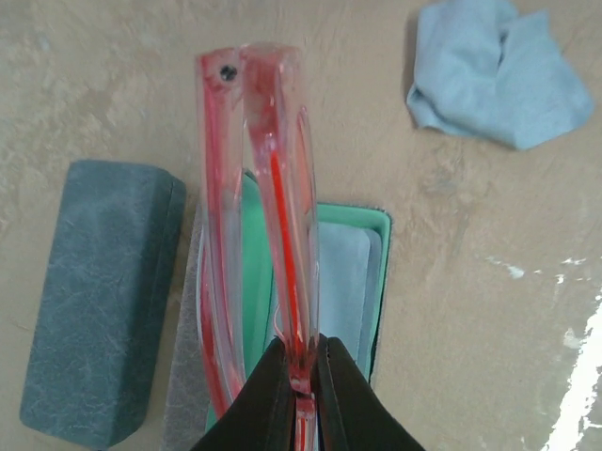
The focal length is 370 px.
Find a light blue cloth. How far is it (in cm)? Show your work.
Pixel: (494, 79)
Endpoints: (416, 61), (582, 85)
Span in pixels = √((582 - 416)² + (85 - 61)²) = 168 px
Physical span ≈ 8.4 cm
Distance = focal length × physical span / span in pixels = 370 × 8.4 / 168 = 18.5 cm
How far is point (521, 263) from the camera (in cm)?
18.6
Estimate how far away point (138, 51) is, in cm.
26.3
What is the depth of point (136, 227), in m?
0.205
